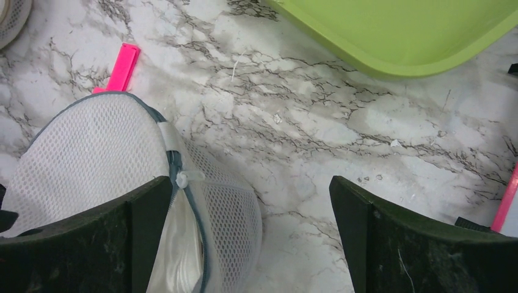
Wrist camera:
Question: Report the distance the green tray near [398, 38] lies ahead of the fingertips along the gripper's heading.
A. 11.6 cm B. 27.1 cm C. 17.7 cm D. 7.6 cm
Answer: C.

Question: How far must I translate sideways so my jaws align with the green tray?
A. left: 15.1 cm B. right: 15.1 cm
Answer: B.

